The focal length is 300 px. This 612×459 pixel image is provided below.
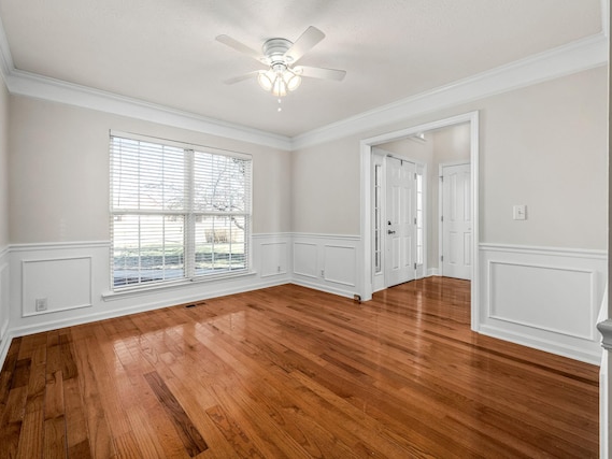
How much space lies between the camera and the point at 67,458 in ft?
4.67

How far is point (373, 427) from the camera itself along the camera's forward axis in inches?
65.0

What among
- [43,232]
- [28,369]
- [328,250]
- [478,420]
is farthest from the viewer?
[328,250]

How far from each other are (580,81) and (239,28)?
107 inches

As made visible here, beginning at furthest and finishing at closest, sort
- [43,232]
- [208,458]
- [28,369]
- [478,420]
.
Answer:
[43,232] > [28,369] > [478,420] > [208,458]

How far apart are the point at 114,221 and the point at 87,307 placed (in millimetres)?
986

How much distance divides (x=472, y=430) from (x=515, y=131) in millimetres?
2510

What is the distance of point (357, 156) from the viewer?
167 inches

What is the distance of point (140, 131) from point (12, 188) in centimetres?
137

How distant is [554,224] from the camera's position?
2586 millimetres

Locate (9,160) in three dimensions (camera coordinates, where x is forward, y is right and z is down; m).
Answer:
(2.83, -2.80, -0.65)

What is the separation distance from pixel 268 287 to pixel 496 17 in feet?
13.8

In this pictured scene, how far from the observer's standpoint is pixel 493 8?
6.64 feet

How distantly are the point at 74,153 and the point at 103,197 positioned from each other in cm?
52

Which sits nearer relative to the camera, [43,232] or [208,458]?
[208,458]

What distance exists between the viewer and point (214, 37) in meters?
2.33

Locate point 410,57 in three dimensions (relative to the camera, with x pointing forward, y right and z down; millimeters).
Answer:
(2631, 905, -1495)

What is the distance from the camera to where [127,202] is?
3.58m

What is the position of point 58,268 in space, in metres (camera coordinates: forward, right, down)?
(3.12, -2.57, 0.40)

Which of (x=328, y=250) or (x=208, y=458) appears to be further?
(x=328, y=250)

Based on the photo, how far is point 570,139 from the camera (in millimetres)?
2489

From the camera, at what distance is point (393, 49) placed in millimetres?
2510

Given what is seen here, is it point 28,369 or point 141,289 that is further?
point 141,289
